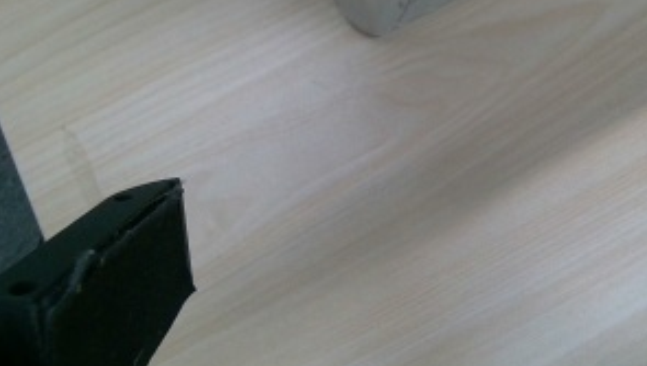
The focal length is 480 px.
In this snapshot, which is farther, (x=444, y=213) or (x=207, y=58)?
(x=207, y=58)

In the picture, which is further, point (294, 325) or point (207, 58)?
point (207, 58)

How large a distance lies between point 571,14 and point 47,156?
10.78 inches

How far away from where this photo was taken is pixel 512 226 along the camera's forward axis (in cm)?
21.2

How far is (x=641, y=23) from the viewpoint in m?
0.213

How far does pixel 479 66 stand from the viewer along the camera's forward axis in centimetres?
22.5

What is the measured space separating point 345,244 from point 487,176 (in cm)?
7.4

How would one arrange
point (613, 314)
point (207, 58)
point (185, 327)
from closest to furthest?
1. point (613, 314)
2. point (185, 327)
3. point (207, 58)

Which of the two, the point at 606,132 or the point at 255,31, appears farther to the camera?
the point at 255,31

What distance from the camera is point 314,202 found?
0.229 meters

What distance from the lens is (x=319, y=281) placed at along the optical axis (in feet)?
0.732

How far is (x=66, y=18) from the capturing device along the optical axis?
26.8 cm

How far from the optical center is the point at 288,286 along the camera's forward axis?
22.5 centimetres

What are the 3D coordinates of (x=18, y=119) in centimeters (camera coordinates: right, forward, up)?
(-15.7, 26.3, 3.3)

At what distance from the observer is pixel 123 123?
0.253 m

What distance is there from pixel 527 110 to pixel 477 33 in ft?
0.151

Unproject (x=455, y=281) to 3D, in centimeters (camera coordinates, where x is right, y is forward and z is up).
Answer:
(6.0, 21.2, -4.5)

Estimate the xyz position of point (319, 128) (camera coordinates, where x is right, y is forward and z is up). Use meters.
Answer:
(-0.001, 0.234, 0.027)

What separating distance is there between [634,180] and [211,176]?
0.201 m

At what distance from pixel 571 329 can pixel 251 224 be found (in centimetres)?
15.4

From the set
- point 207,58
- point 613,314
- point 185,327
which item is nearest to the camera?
point 613,314

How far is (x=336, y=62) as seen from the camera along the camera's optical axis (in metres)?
0.238
